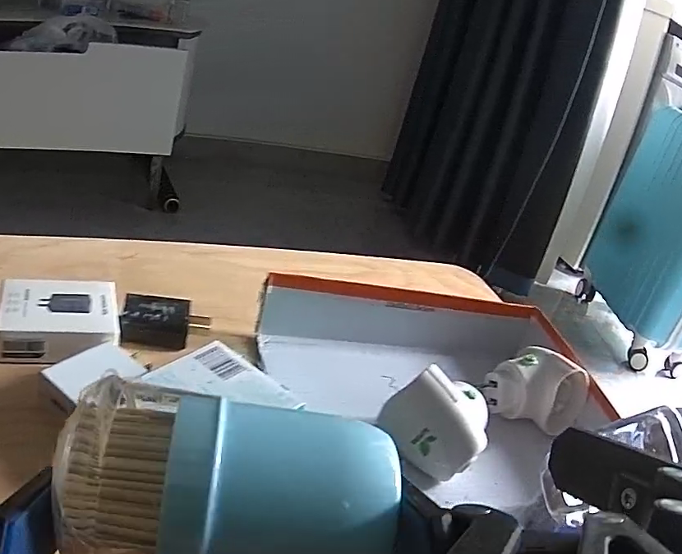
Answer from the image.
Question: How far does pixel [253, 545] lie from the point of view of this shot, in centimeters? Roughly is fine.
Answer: 10 cm

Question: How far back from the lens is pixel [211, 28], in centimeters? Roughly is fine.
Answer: 144 cm

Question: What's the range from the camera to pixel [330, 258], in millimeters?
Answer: 525 mm

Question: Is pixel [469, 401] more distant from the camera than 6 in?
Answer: yep

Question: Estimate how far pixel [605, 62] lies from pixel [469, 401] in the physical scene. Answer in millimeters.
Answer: 1130 mm

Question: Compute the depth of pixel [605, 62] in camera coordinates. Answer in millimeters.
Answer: 1183 mm

